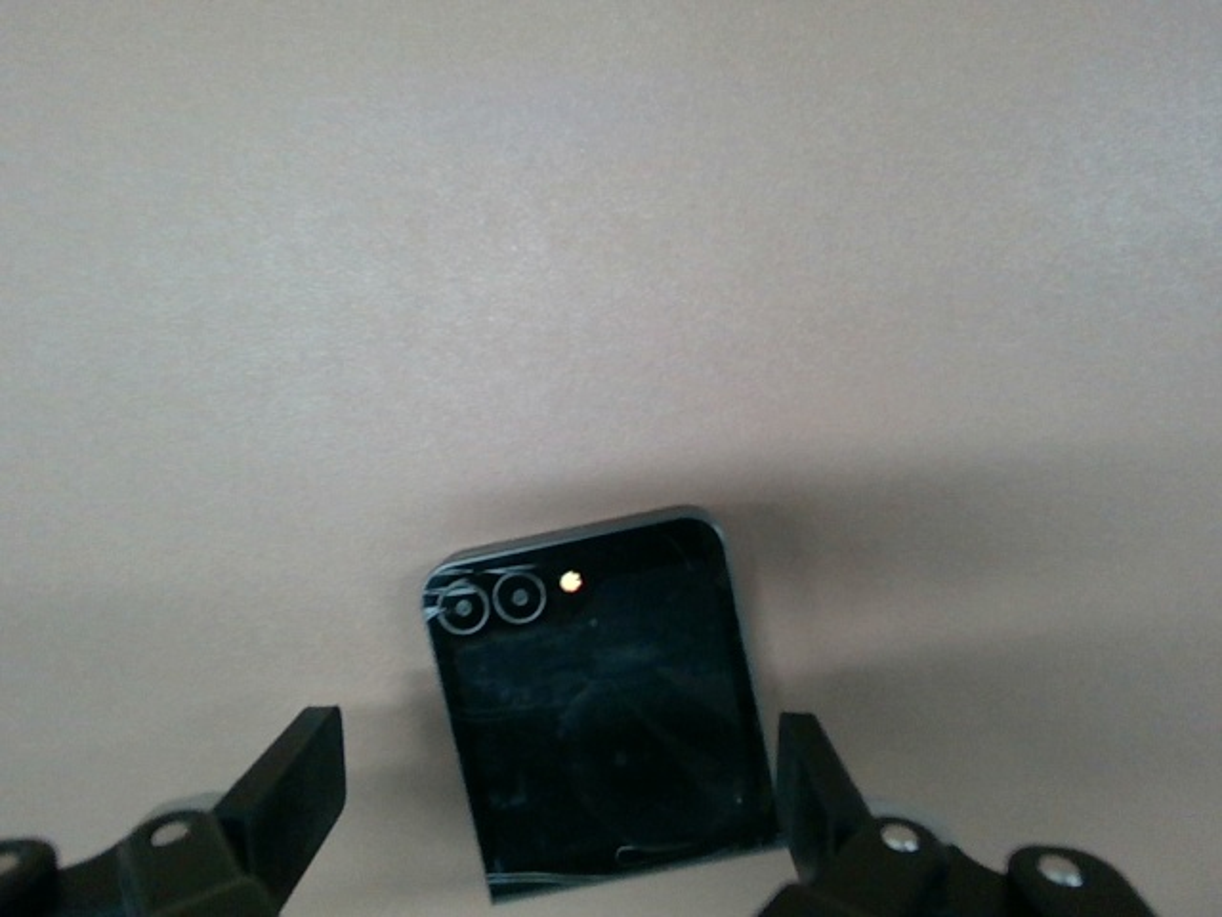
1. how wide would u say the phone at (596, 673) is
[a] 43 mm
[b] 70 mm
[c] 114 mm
b
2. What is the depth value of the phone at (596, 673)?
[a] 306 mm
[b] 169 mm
b
